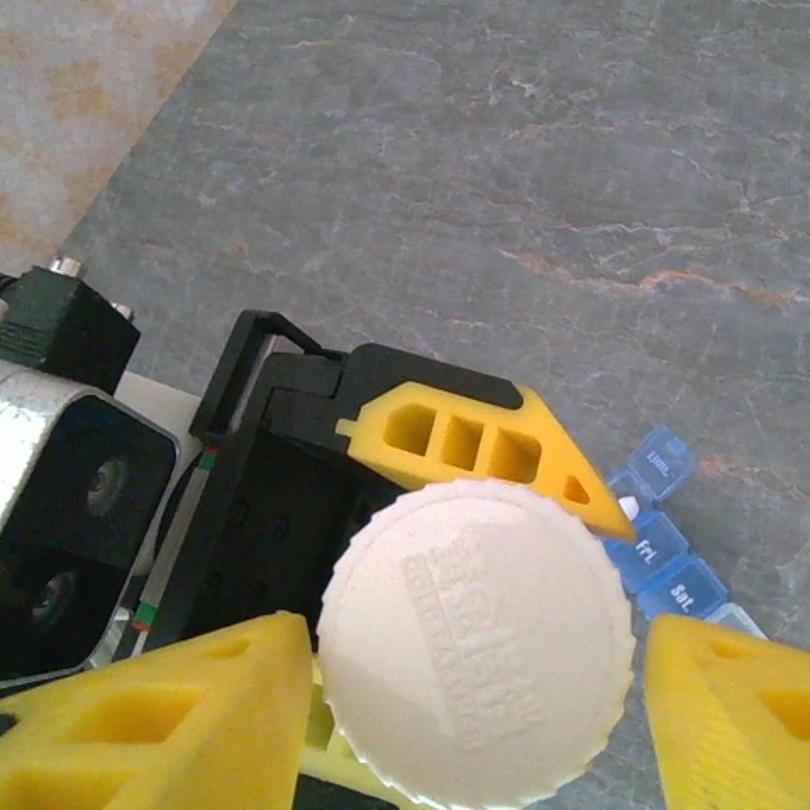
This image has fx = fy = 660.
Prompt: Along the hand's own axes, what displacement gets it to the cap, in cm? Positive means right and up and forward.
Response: 0.0, 0.9, -0.8

